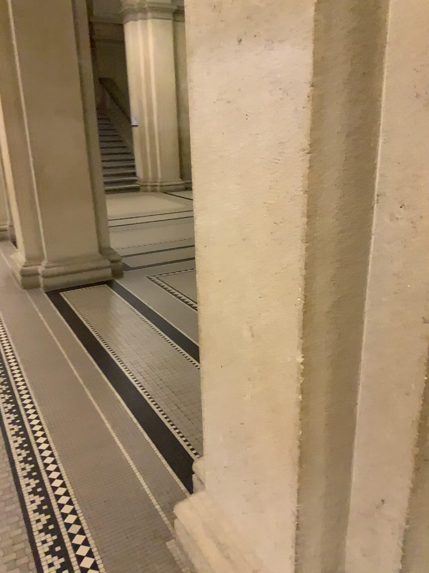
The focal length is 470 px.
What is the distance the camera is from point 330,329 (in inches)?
43.6

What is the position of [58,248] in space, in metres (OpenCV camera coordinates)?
(-1.62, -0.33, 4.97)

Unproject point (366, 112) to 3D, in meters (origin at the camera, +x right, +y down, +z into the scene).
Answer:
(0.32, -0.35, 0.99)

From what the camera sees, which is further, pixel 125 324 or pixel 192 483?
pixel 125 324

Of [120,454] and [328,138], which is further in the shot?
[120,454]

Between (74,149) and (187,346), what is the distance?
2458mm

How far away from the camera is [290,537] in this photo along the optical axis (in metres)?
1.27

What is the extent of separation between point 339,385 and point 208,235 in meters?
0.55

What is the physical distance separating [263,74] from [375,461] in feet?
3.15

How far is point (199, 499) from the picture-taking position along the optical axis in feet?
5.80

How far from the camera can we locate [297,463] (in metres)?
1.20

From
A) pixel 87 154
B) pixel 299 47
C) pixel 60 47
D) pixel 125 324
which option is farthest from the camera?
pixel 87 154

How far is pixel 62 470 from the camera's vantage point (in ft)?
7.50

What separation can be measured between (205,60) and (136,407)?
6.85 feet

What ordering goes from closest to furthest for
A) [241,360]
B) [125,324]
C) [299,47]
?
[299,47] → [241,360] → [125,324]

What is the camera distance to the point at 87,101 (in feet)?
15.4

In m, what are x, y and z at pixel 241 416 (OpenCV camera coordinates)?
(0.08, 0.40, 1.38)

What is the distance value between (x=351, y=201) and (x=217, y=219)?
41 cm

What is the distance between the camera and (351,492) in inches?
51.1

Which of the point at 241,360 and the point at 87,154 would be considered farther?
the point at 87,154

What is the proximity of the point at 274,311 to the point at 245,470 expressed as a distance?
57cm

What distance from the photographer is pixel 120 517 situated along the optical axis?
200 centimetres

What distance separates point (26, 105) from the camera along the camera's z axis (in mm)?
4422
